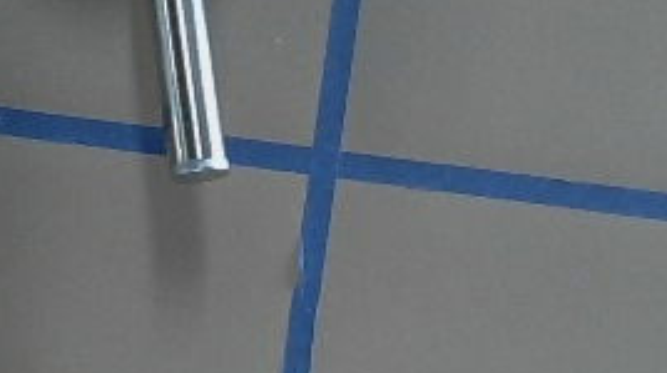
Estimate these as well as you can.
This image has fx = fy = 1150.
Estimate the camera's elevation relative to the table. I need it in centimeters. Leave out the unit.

41.3

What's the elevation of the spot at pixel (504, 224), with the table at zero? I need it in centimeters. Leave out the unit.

0.0

